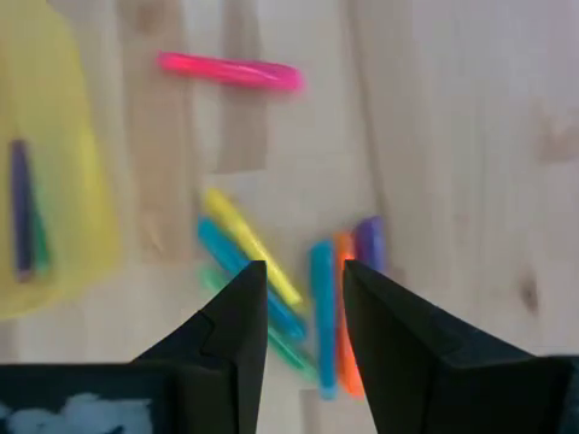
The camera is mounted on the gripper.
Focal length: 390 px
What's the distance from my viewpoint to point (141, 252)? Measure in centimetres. 23.3cm.
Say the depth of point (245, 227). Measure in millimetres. 219mm.
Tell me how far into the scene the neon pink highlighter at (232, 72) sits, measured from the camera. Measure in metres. 0.219m.
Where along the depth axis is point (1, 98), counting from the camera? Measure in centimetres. 24.2cm.
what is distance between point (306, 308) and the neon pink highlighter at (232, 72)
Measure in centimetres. 13.8cm.
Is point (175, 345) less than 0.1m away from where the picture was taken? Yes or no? Yes.
